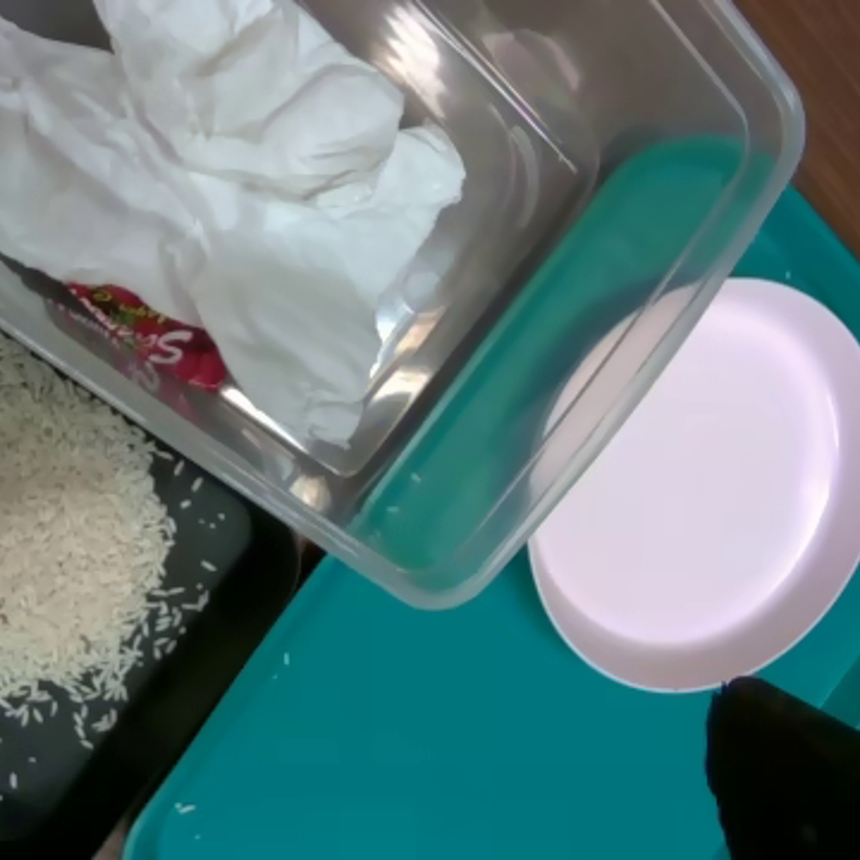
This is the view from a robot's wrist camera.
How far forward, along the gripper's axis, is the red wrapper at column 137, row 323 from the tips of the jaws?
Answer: Looks like 17 cm.
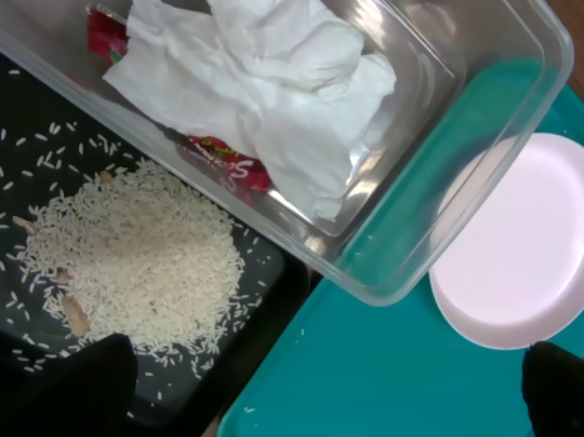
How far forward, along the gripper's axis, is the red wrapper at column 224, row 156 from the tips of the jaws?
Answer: Looks like 17 cm.
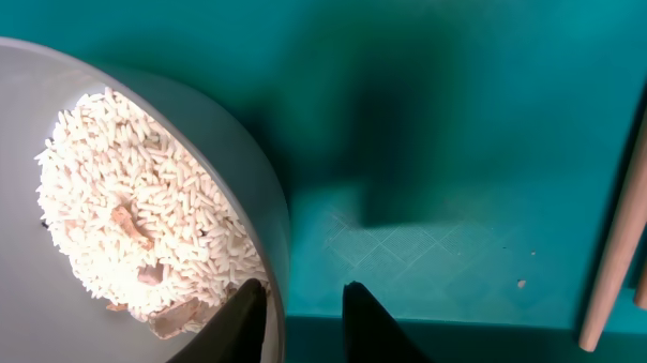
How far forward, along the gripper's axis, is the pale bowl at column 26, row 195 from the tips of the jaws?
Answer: Looks like 4 cm.
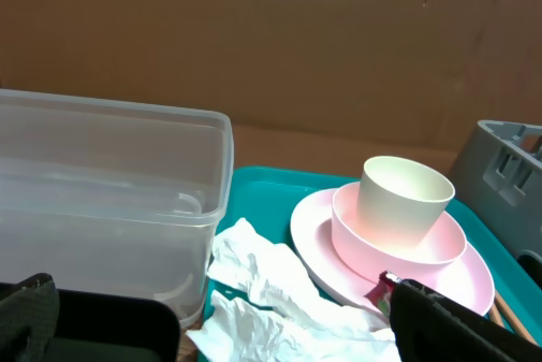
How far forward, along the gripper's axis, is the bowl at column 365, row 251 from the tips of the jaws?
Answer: Looks like 16 cm.
